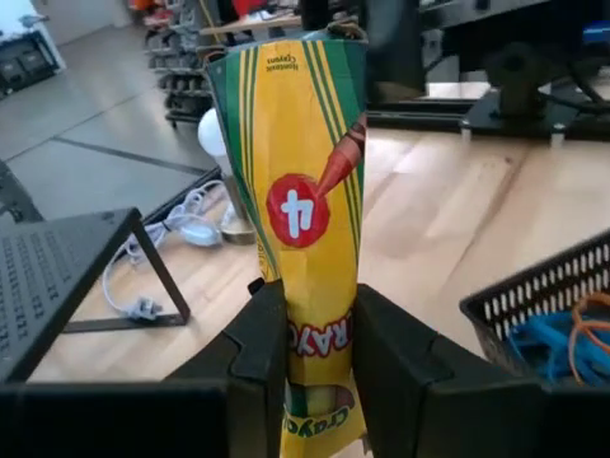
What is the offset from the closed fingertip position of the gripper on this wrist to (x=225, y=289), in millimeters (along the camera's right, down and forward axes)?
(-90, 45, 331)

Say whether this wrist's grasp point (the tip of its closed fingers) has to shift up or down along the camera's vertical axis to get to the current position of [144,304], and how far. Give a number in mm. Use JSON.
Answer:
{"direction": "down", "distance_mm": 59}

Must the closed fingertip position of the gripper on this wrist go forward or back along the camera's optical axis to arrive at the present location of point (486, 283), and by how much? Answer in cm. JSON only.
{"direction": "forward", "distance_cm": 25.8}

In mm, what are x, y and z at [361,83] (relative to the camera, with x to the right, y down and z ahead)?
(12, -32, 92)

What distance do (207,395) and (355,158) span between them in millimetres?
68

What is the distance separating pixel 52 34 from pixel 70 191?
322.4cm

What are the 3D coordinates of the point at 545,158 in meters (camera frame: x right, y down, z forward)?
(0.280, -0.082, 0.496)

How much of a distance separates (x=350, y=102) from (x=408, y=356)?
0.054 metres

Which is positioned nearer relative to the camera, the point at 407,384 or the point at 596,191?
the point at 407,384

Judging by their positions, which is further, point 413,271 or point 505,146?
point 505,146

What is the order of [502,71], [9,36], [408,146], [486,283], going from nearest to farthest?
[486,283], [502,71], [408,146], [9,36]

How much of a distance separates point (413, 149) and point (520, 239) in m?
0.228

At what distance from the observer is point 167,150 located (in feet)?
10.427

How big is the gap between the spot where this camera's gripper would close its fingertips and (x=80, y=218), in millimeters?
310

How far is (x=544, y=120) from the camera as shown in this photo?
522 mm

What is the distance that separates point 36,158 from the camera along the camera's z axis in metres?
3.828

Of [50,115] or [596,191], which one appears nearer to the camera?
[596,191]

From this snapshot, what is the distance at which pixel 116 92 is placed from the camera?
4937mm

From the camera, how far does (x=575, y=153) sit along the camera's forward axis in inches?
19.35

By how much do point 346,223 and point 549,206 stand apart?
16.18 inches

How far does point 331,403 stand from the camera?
97 mm

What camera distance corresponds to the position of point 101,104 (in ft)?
15.511

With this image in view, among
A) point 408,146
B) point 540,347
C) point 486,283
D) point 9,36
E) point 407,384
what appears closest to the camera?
point 407,384

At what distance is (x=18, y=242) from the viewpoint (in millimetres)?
338

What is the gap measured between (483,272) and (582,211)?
5.00 inches

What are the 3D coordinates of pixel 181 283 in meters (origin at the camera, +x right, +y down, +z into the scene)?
(-0.144, 0.063, 0.470)

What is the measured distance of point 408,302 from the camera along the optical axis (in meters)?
0.371
